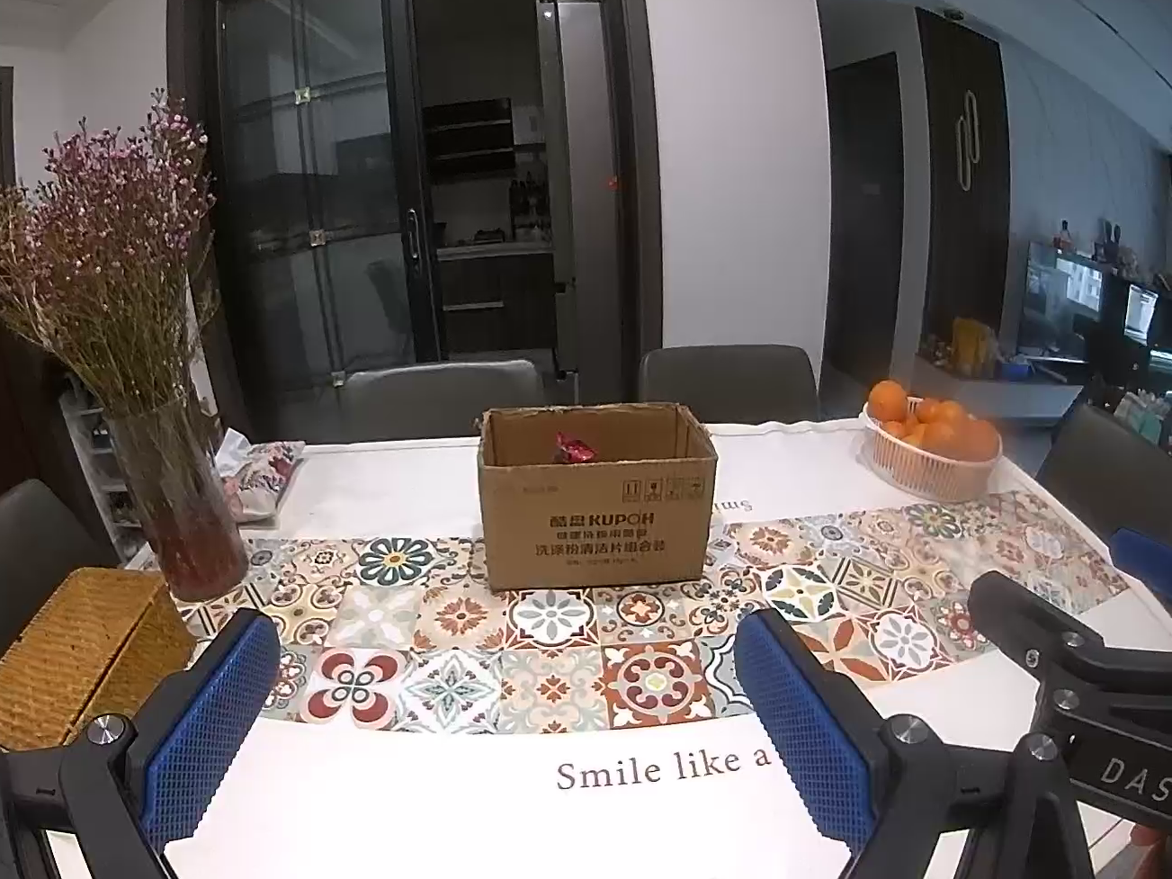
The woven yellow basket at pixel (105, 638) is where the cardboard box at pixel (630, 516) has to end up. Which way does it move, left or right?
left
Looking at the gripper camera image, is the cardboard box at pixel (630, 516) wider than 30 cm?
no
